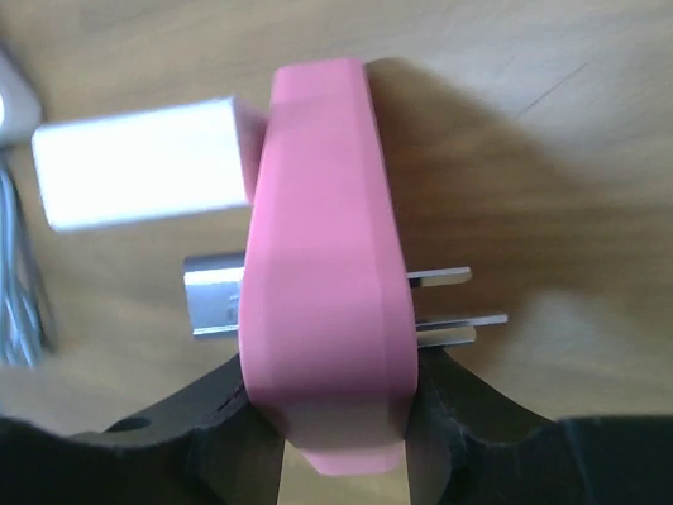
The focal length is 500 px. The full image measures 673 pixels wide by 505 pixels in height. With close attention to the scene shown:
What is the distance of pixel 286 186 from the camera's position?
4.71 inches

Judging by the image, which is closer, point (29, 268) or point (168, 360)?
point (168, 360)

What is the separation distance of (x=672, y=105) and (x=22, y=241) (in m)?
0.471

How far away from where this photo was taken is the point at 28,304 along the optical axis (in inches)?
17.52

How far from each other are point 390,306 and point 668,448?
0.206ft

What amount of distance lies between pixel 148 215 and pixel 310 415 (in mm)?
72

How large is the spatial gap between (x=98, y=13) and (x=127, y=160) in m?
0.200

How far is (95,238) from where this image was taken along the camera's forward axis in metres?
0.355

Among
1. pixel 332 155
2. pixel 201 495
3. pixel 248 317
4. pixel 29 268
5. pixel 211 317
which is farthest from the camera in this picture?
pixel 29 268

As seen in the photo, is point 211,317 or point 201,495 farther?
point 211,317

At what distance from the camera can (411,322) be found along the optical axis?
94 millimetres

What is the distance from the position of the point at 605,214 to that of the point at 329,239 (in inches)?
3.79

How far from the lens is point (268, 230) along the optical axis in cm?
10.7

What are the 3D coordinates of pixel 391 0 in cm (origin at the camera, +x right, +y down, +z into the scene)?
(1.9, -8.8, 17.6)

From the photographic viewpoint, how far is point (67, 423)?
486 mm

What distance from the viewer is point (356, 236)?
0.342 ft

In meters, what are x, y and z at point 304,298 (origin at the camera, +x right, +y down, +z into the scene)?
(-0.006, 0.008, 0.093)

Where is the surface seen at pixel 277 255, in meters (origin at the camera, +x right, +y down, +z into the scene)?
(-0.012, 0.001, 0.101)

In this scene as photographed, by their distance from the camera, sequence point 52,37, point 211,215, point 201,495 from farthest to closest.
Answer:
1. point 52,37
2. point 211,215
3. point 201,495

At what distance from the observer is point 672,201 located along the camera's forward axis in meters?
0.137

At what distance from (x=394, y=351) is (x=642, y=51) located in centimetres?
11.2

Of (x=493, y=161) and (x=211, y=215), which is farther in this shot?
(x=211, y=215)

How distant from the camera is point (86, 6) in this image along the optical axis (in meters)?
0.290
